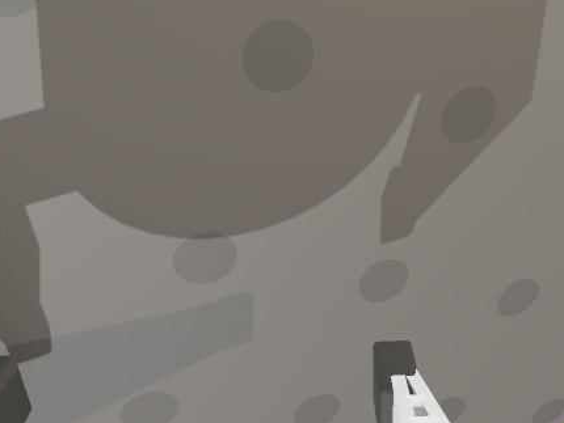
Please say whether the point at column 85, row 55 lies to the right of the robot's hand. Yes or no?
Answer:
No.
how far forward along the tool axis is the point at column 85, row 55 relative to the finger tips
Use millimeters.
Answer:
12
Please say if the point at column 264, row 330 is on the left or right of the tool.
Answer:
right
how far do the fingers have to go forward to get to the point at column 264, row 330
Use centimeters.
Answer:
2.7
